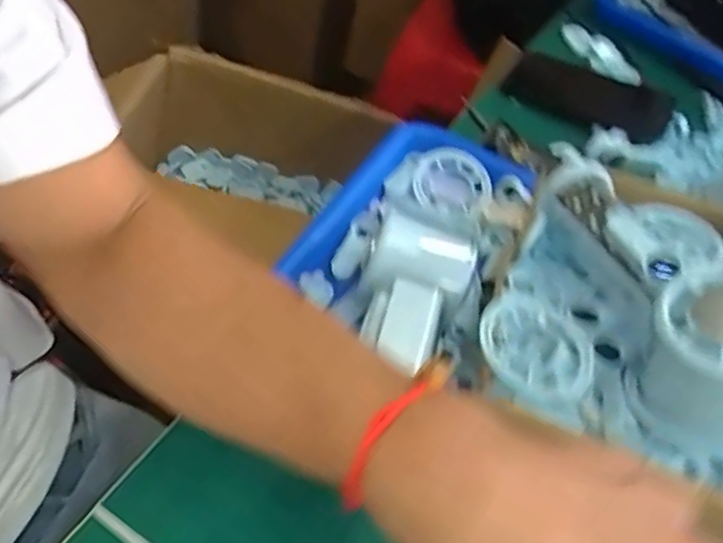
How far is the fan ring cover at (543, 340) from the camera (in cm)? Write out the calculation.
Opposite edges: (482, 314), (590, 388)
Real size: about 6.5 cm
Apparent size = sqrt((590 - 482)^2 + (388 - 314)^2) = 131 px
Focal length: about 630 px
Distance from the camera = focal length * real size / apparent size = 630 * 6.5 / 131 = 31.3 cm
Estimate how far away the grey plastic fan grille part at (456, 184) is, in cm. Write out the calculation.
Opposite edges: (410, 183), (491, 183)
Real size: about 6.0 cm
Apparent size = 491 - 410 = 81 px
Distance from the camera = focal length * real size / apparent size = 630 * 6.0 / 81 = 46.7 cm
